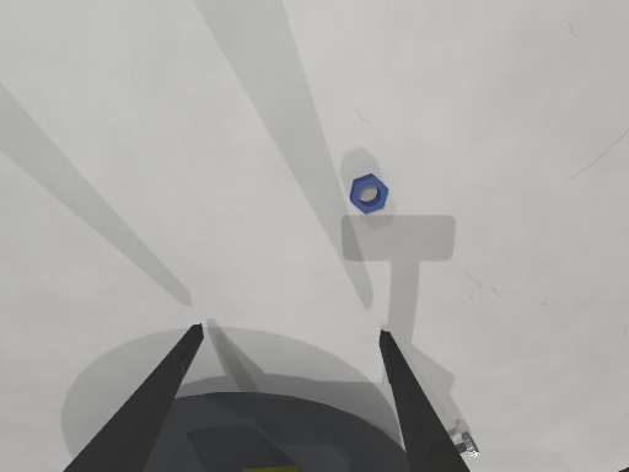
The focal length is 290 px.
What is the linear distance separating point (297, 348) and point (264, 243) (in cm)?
7.6

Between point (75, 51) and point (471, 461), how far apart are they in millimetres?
365

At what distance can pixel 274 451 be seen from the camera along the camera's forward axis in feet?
0.734

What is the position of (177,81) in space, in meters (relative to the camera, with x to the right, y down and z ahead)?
(-0.059, -0.066, 0.124)

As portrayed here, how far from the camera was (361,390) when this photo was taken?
0.202 meters

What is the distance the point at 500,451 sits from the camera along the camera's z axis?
0.760ft

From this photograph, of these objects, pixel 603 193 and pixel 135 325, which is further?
pixel 135 325

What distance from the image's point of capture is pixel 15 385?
198 millimetres

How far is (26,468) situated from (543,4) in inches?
17.73

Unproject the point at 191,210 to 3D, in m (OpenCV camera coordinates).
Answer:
(-0.063, -0.013, 0.147)

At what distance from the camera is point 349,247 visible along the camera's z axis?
156 millimetres

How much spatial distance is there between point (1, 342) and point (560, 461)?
42.1 cm

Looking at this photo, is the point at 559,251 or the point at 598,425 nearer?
the point at 559,251

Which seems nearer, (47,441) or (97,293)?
(97,293)

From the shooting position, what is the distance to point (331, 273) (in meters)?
0.163

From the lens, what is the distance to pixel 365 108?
12.8 centimetres

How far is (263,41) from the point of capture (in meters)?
0.118
